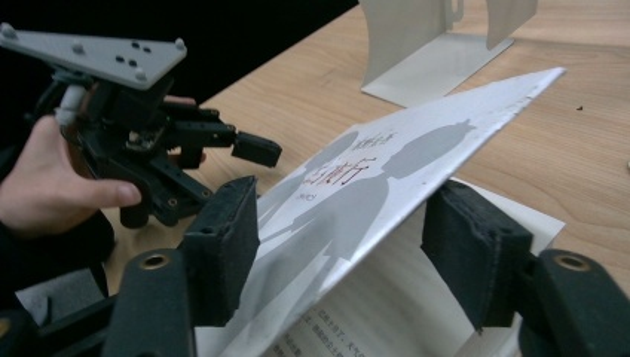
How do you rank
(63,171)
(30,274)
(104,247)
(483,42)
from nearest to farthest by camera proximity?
(63,171) → (30,274) → (104,247) → (483,42)

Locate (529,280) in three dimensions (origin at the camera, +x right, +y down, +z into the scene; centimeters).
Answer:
(4.4, 2.1, 6.6)

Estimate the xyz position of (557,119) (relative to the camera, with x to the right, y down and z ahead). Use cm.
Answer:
(17.0, -4.2, 22.3)

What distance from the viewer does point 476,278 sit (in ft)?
0.240

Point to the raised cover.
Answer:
(416, 149)

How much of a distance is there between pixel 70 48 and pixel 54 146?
0.234 ft

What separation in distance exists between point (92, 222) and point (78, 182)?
0.266 ft

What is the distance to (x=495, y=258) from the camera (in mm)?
67

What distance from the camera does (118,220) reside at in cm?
33.4

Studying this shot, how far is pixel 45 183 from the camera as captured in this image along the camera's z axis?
20.9 centimetres

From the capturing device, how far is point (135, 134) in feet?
0.702

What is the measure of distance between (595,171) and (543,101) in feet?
0.250

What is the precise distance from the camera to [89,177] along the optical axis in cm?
22.0

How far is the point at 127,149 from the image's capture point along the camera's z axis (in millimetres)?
211

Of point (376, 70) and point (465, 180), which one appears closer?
point (465, 180)

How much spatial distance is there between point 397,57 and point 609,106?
0.634 ft

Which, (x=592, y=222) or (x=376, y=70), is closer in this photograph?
(x=592, y=222)

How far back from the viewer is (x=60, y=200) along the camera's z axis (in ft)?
0.682
